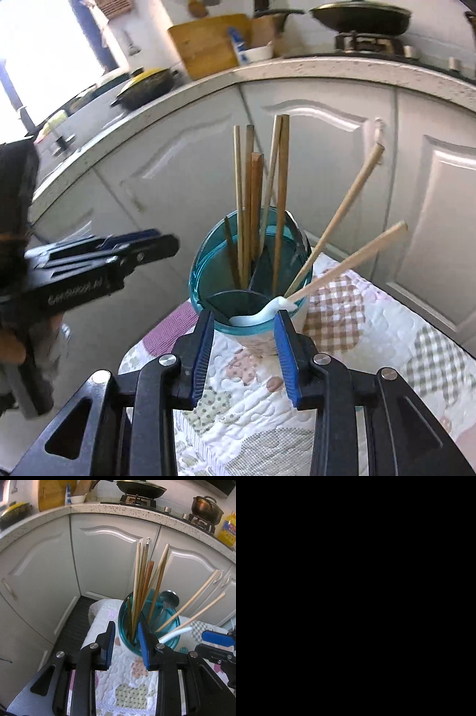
Prompt: Give me the depth of the teal holder at pixel [171, 641]. Tell me briefly.
Response: Approximately 0.180 meters.

Prompt: how far away is point [179, 535] from the camera in this shot
Tell me briefly.
Response: Roughly 0.374 meters.

Prompt: What distance separates point [96, 529] from the camera? Tell me briefly.
Response: About 0.471 meters from the camera.

Prompt: What's the depth to the chopsticks at pixel [142, 581]? Tell me briefly.
Response: Somewhere near 0.191 meters.

Prompt: What distance is the pale grey cabinet doors at pixel [109, 557] from the camera at? Tell me briefly.
Response: Close to 0.584 meters.

Prompt: How far away does point [186, 584] sit from the point where this was shot? Tell me briefly.
Response: Estimated at 0.556 meters.

